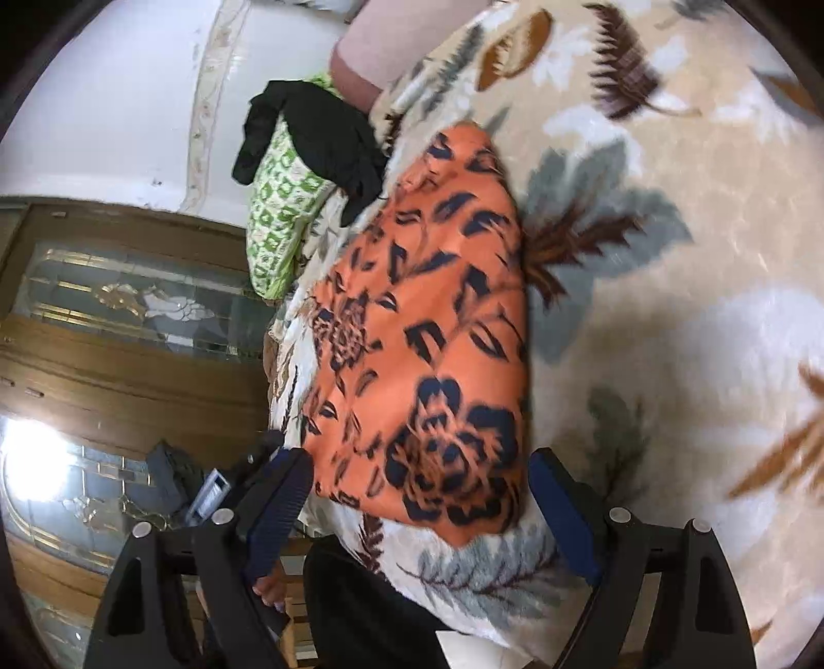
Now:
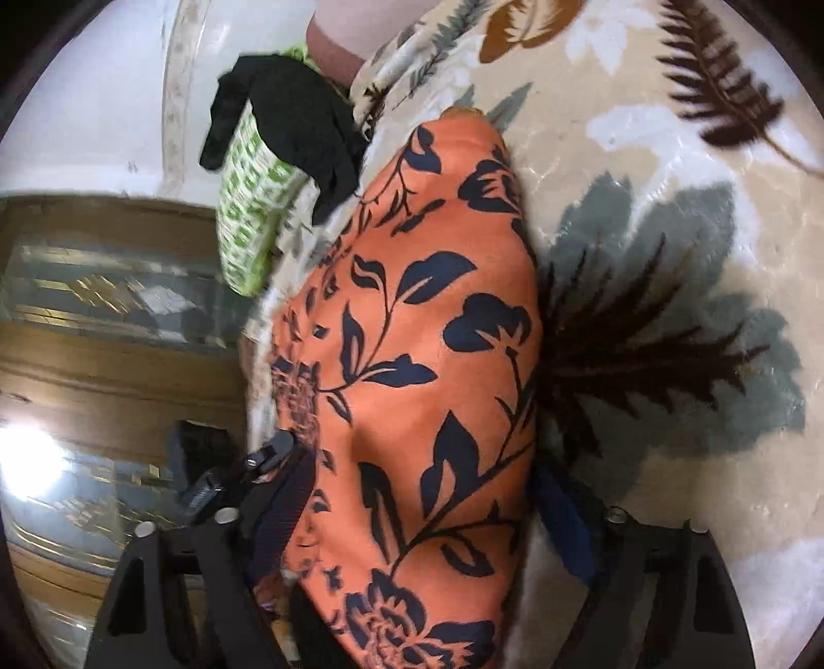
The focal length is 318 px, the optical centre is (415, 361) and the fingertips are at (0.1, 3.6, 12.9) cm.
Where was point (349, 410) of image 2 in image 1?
[395, 301]
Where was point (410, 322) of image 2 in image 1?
[439, 232]
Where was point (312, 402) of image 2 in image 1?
[361, 316]
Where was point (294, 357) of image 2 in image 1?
[338, 304]
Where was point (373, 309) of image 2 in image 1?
[412, 234]
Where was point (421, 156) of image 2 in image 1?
[440, 150]
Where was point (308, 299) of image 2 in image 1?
[353, 257]
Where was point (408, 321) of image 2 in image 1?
[437, 232]
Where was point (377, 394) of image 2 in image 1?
[417, 281]
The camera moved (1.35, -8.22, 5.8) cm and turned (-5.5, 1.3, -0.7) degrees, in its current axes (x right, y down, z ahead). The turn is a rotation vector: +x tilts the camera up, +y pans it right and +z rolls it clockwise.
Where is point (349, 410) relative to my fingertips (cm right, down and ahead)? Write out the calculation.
Match in image 1: (395, 301)
Lens distortion: small
Corrected for the turn = (395, 301) rotated by (5.5, -1.3, 0.7) degrees = (388, 268)
Disparity in y = 268 - 410 = -142 px
Pixels from centre = 268 - 361 = -93 px
Depth = (focal length × move down - pixels from centre × move ahead) / disparity = (318 × (-8.22) - (-93) × 5.8) / (-142) = (-2613.96 - (-539.4)) / (-142) = -2074.56 / (-142) = 14.6 cm
Right of the camera = (x - centre x) × depth / focal length = (349 - 415) × 14.6 / 318 = -3.0 cm
Down from the camera = (y - centre y) × depth / focal length = (410 - 361) × 14.6 / 318 = 2.2 cm
Offset = (right, down, depth) - fingertips = (-3.0, 2.2, 14.6) - (0.1, 3.6, 12.9) = (-3.1, -1.4, 1.7) cm
If I closed now, would that point be between the fingertips? no
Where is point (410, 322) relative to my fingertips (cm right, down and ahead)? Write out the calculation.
Match in image 1: (439, 232)
Lens distortion: too large to triangulate
Depth ≈ 11.9 cm
Right of the camera = (x - centre x) × depth / focal length = (410 - 415) × 11.9 / 318 = -0.2 cm
Down from the camera = (y - centre y) × depth / focal length = (322 - 361) × 11.9 / 318 = -1.5 cm
Offset = (right, down, depth) - fingertips = (-0.2, -1.5, 11.9) - (0.1, 3.6, 12.9) = (-0.3, -5.1, -1.0) cm
If I closed now, would that point be between the fingertips? no
